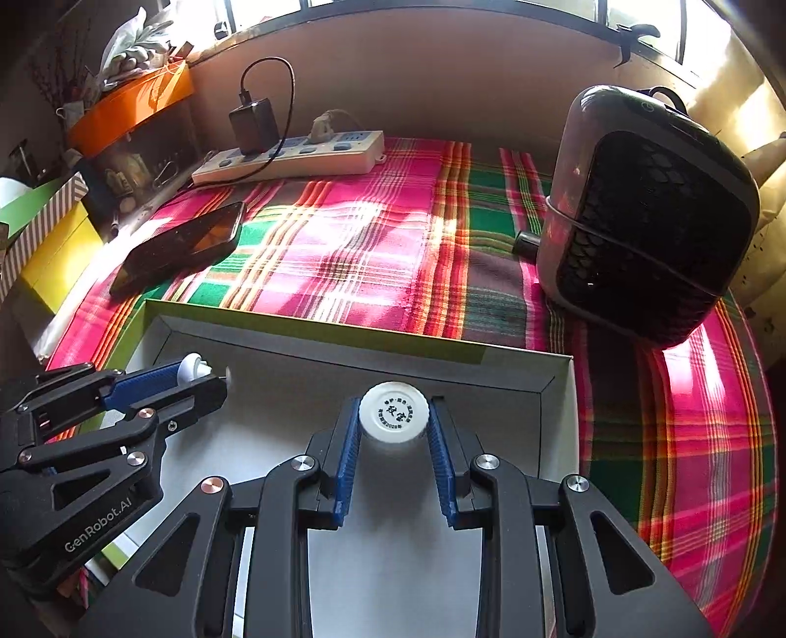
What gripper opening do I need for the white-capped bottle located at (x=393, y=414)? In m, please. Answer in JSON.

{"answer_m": 0.026}

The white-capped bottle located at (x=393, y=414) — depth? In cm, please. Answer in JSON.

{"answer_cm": 10.9}

